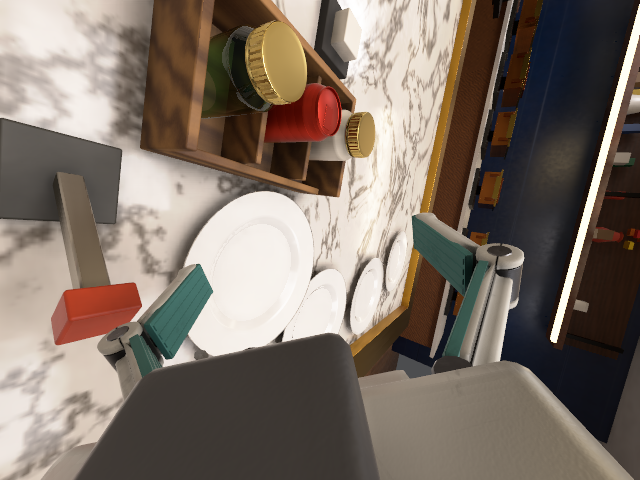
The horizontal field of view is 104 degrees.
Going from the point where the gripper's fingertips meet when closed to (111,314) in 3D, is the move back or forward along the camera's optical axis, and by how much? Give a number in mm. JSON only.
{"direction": "back", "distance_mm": 19}

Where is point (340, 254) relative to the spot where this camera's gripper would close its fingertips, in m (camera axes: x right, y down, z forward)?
(0.061, 0.027, 0.475)

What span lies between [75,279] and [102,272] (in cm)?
1.4

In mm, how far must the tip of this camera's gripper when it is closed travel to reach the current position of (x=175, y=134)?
153

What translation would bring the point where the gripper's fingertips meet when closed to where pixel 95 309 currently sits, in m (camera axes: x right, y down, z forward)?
(-0.124, 0.031, -0.025)

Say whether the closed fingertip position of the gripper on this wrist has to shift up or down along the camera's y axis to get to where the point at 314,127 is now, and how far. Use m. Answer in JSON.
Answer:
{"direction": "up", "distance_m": 0.133}

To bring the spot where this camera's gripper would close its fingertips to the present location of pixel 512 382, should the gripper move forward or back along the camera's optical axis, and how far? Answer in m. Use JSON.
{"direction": "back", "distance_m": 0.128}

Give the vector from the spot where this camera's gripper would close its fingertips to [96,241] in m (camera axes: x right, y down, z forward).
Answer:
(-0.153, -0.009, 0.008)

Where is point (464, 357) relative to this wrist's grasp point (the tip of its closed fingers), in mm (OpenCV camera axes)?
(49, 23, -102)

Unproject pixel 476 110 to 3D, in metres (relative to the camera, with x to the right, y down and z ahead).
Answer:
(2.181, -1.805, 3.480)

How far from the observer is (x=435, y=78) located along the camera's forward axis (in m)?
1.08

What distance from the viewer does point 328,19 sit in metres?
0.41

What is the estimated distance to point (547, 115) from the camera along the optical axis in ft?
14.29

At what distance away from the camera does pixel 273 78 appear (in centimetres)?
19.2

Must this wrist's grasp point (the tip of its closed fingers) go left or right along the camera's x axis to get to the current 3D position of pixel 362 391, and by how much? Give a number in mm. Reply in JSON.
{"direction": "right", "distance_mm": 16}

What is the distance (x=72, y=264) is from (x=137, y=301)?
0.165ft

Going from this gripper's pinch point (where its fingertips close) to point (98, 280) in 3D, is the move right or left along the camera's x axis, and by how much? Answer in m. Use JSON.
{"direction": "left", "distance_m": 0.139}

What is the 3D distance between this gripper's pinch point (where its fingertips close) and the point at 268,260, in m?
0.26

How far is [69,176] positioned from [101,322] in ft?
0.41

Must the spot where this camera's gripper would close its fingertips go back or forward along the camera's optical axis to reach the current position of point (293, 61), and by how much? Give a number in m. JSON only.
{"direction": "forward", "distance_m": 0.033}
